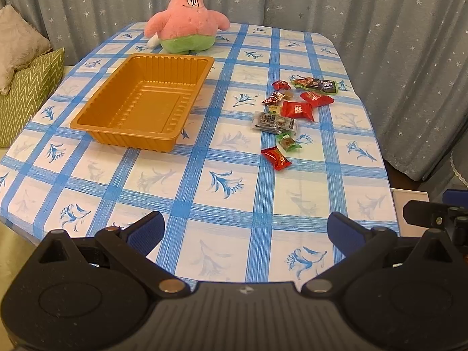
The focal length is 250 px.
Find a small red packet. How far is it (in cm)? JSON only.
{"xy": [296, 110], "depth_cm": 48.4}
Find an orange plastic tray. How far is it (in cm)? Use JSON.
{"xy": [141, 108], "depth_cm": 48.9}
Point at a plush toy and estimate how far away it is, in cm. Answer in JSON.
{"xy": [186, 26], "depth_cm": 56.6}
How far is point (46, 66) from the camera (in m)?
0.772
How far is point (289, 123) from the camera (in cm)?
45.7
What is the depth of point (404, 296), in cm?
4.8
